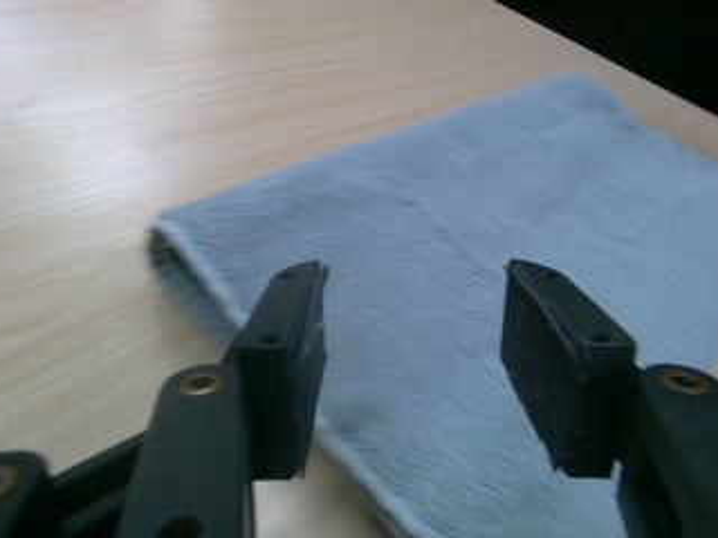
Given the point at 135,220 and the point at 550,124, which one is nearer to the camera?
the point at 135,220

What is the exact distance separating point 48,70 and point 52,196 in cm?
11.2

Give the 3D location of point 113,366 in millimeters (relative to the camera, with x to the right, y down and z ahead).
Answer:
(-85, 34, 168)

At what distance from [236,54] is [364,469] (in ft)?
1.004

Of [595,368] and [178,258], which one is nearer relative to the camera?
[595,368]

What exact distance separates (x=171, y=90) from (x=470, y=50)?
1.027ft

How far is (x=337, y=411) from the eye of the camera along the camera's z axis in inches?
6.78

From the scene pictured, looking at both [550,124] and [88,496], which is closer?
[88,496]

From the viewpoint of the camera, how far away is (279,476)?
0.077 meters

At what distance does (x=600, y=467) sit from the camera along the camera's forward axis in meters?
0.074

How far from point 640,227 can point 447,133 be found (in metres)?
0.136

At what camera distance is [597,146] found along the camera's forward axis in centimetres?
36.2

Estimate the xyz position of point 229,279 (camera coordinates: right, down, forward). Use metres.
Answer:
(-0.051, 0.004, 0.192)

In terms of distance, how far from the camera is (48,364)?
0.535 ft

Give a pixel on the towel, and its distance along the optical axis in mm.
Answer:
[476, 258], 245 mm

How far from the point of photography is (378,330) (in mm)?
201

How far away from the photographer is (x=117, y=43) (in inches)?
12.53

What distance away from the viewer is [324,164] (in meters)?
0.251
